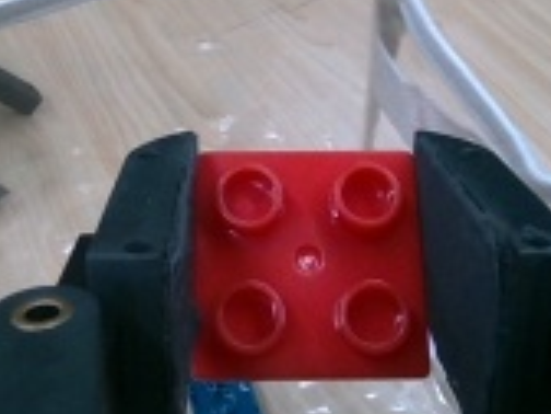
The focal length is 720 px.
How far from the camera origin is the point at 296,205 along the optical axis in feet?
0.35

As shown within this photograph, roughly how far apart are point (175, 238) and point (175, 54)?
43.6cm

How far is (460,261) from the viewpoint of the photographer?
0.284 feet

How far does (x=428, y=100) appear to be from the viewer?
24.7 cm

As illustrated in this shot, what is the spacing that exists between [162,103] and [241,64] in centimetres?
6.3

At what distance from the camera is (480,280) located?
8.1 cm

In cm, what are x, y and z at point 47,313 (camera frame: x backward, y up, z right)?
(-7.2, -1.1, -2.3)

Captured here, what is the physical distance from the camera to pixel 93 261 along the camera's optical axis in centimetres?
7.3

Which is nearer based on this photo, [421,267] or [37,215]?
[421,267]

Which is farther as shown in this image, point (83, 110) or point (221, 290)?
point (83, 110)

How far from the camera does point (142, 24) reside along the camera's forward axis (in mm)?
515

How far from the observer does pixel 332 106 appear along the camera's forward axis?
46.9cm

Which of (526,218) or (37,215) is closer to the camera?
(526,218)

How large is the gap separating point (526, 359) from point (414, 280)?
0.081 feet

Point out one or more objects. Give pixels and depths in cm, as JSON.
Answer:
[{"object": "red brick", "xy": [309, 267], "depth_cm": 10.2}]

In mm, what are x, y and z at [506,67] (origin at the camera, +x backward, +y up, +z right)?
(-483, 95, 156)

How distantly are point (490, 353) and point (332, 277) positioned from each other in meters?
0.03

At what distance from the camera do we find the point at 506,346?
0.08 m
